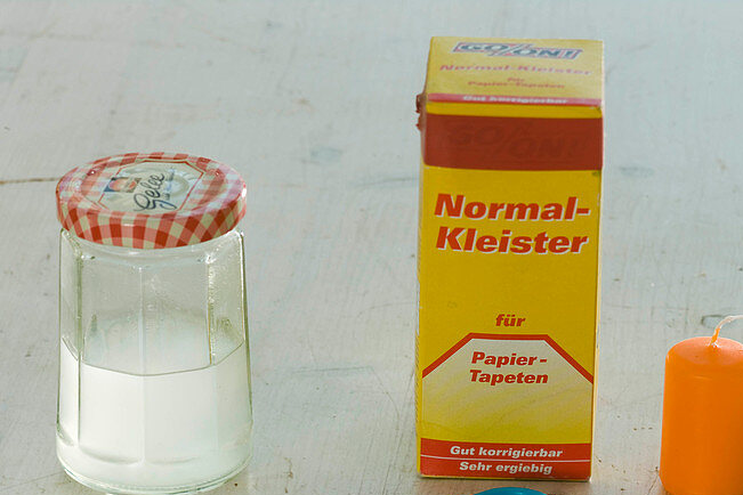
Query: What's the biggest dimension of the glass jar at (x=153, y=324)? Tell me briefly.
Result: It measures roughly 13.2 centimeters.
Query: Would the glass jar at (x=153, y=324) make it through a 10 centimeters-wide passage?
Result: Yes.
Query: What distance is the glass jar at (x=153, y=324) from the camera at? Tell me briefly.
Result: 88.3 centimeters or so.
